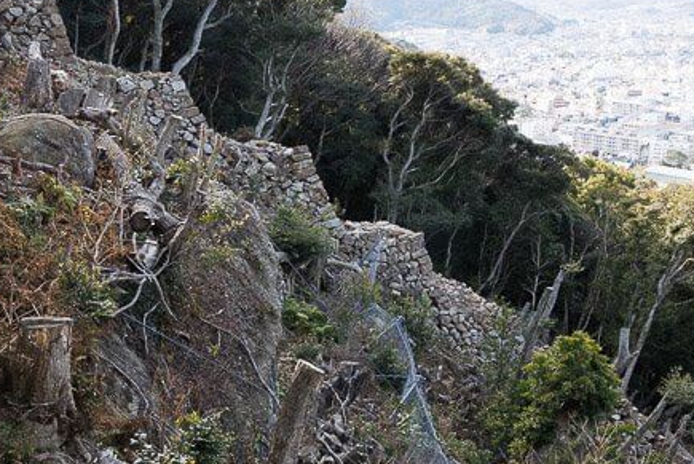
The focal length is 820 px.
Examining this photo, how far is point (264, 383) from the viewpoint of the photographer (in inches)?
253

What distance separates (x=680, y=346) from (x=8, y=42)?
1637 centimetres

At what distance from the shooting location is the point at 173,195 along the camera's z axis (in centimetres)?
735

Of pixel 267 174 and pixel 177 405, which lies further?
pixel 267 174

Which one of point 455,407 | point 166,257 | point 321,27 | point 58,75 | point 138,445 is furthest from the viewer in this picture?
point 321,27

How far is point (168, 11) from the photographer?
1687 cm

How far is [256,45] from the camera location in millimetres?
17254

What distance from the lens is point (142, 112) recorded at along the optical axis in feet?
37.8

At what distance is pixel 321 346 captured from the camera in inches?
338

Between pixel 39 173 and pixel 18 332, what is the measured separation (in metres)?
2.29

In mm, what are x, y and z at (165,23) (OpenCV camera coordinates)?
(-4010, -4601, 17666)

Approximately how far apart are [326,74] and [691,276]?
9389mm

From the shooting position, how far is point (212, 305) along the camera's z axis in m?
6.51

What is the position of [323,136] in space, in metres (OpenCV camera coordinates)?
(-0.58, -2.23, 19.02)

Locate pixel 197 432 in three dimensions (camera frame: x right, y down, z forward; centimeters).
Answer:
(-79, 106, 426)

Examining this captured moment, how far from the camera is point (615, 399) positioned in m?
9.23

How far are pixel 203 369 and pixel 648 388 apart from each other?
667 inches

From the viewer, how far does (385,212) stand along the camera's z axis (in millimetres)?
18877

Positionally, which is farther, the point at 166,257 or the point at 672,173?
the point at 672,173

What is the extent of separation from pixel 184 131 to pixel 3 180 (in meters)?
6.00

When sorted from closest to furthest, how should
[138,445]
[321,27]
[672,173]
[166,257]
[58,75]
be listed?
[138,445] → [166,257] → [58,75] → [321,27] → [672,173]

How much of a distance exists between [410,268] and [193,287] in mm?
7274

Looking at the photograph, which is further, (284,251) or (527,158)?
(527,158)
